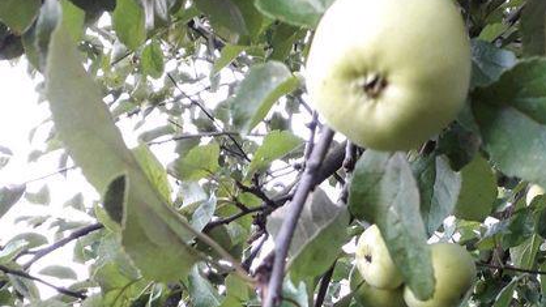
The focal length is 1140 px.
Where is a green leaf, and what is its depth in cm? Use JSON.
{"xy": [114, 165], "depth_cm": 41.7}
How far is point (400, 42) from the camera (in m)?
0.391
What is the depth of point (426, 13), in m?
0.395
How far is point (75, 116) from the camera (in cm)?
40.2
